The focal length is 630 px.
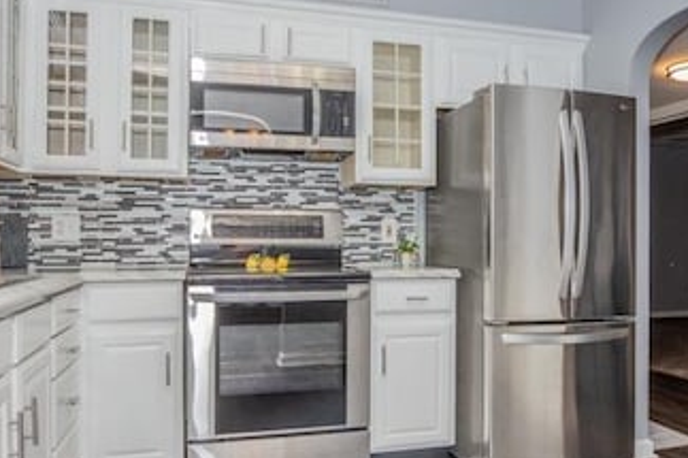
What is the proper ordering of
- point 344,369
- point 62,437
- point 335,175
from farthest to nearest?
point 335,175
point 344,369
point 62,437

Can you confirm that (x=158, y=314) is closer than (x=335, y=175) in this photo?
Yes

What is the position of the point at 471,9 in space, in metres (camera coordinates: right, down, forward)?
(0.74, -1.25, 3.58)

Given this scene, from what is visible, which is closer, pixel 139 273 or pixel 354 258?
pixel 139 273

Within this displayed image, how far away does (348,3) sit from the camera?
337 centimetres

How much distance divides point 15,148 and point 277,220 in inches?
47.1

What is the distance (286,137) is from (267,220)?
482mm

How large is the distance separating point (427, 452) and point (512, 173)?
4.59ft

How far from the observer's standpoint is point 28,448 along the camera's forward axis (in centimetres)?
188

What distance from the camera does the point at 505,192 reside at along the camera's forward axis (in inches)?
110

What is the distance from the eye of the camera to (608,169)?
2.91 m

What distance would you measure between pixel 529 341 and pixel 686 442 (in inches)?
52.2

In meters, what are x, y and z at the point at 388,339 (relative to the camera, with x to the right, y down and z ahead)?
(0.22, 0.52, 2.95)

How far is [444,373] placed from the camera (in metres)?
3.01

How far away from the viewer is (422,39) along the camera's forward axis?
3.26 m

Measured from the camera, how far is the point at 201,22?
304 centimetres

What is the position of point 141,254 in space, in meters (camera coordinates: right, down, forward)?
(-1.00, 0.13, 3.22)

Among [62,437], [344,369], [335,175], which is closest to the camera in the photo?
[62,437]

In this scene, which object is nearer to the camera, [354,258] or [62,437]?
[62,437]

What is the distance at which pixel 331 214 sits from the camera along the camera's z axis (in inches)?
132

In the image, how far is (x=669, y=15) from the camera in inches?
116

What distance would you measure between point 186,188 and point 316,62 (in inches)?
35.9

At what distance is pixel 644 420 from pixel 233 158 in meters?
2.52
